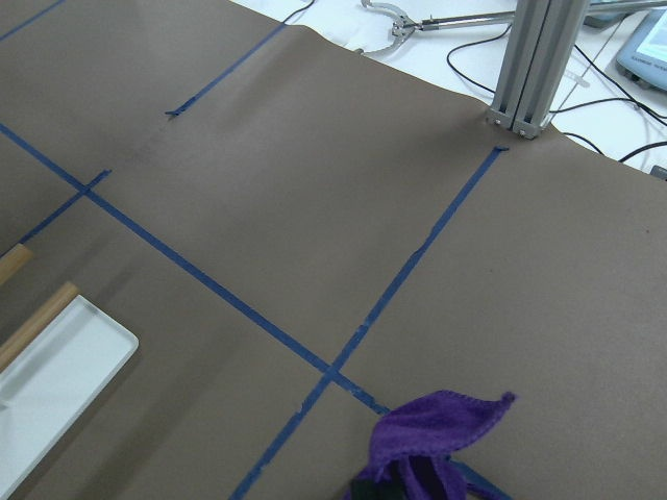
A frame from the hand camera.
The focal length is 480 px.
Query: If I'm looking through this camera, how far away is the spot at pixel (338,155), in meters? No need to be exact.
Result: The depth is 0.61 m.
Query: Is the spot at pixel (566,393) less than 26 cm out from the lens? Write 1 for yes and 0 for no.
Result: 0
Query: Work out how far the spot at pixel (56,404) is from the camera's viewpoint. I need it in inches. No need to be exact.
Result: 19 in or so.
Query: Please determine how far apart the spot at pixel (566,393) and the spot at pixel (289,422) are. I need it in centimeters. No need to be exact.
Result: About 25 cm.
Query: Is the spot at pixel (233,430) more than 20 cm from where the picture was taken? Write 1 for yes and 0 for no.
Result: 1
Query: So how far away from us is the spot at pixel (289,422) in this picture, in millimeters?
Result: Roughly 445 mm.
